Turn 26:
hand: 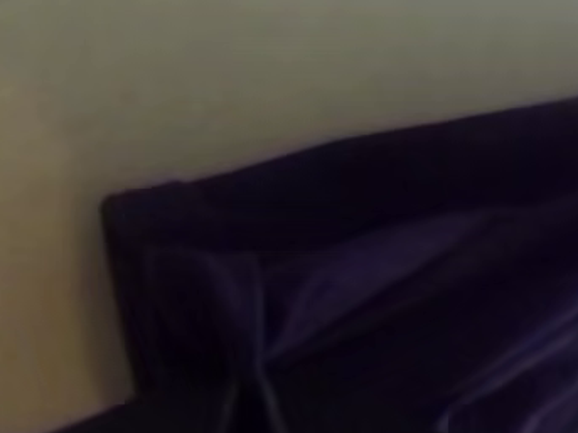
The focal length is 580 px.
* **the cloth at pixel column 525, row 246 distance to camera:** 7.3 inches
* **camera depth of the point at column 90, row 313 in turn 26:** 6.0 inches
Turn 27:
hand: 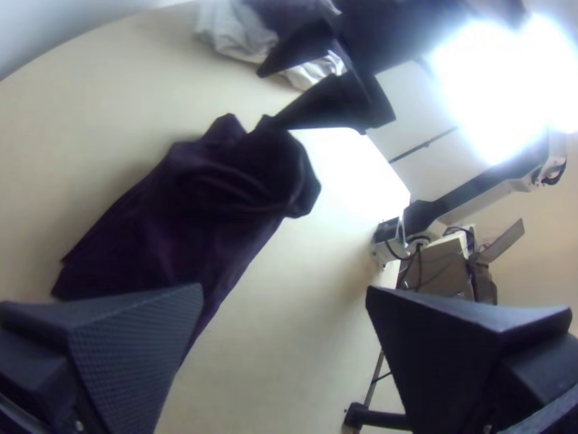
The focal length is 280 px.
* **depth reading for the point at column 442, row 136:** 55.7 inches
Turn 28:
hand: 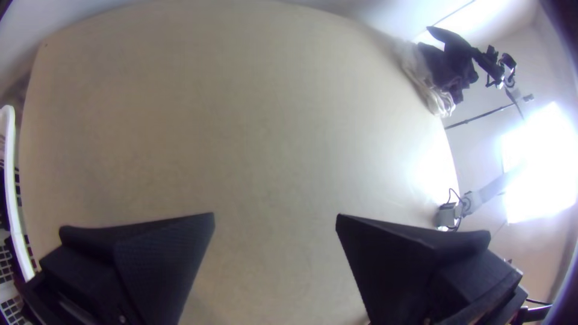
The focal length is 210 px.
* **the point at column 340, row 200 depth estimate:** 13.2 inches
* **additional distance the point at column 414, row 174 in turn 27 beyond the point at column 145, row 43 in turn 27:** 51.7 inches
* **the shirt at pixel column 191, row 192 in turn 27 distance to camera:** 9.9 inches
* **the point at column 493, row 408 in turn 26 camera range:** 6.9 inches
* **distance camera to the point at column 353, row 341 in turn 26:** 6.6 inches
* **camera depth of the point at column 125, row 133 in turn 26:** 6.1 inches
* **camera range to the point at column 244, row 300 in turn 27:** 13.0 inches
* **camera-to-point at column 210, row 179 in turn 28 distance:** 10.2 inches
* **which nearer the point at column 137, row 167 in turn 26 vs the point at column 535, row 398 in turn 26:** the point at column 137, row 167 in turn 26
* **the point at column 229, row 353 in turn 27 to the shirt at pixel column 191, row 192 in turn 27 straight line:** 7.5 inches
